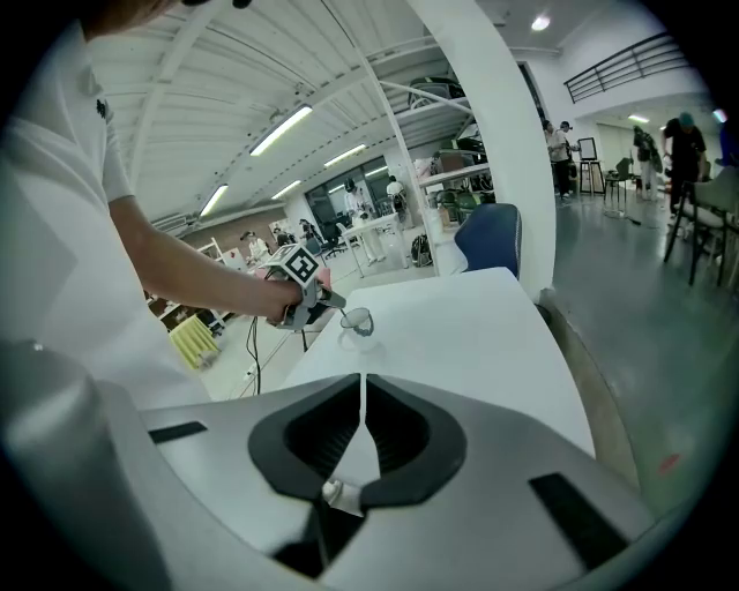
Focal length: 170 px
The range from the camera to the cup at pixel [357, 327] is 39 centimetres.
Along the camera's viewing axis, point [237, 212] is 445 centimetres out.
Looking at point [267, 219] and point [232, 395], the one further back is point [267, 219].
